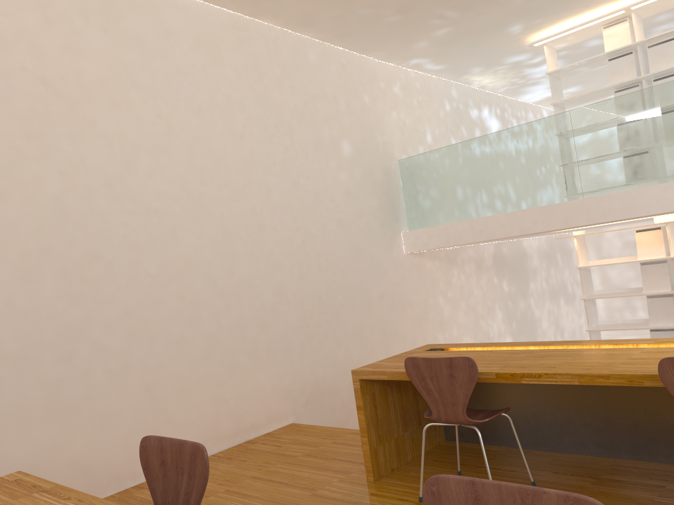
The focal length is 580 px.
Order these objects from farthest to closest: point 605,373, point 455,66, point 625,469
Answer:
point 455,66 → point 625,469 → point 605,373

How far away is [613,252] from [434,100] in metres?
4.84

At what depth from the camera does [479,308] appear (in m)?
7.07

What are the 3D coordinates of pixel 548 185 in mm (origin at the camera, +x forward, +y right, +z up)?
(5134, 1861, 588)

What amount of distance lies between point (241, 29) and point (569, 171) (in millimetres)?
3015

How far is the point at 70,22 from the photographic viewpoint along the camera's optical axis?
374cm

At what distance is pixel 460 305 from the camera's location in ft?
22.2

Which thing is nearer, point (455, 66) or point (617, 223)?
point (617, 223)

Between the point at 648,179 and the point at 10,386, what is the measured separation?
466 centimetres

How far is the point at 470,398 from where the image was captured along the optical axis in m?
3.52

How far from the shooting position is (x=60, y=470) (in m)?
3.35

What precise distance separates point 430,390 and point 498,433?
3.13 feet

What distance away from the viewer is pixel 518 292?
25.9 ft

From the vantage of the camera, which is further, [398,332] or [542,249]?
[542,249]

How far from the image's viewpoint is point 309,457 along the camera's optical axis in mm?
3718

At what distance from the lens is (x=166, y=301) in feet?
13.1

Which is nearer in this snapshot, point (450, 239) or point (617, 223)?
point (450, 239)

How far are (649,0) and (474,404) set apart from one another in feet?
14.0

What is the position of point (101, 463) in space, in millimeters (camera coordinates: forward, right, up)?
(3528, -1422, -1275)

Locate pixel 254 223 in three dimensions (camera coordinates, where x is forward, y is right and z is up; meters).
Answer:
(4.64, -0.66, 0.23)

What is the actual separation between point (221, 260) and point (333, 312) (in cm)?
126

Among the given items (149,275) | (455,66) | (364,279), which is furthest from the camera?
(455,66)

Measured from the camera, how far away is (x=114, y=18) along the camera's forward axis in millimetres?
3966
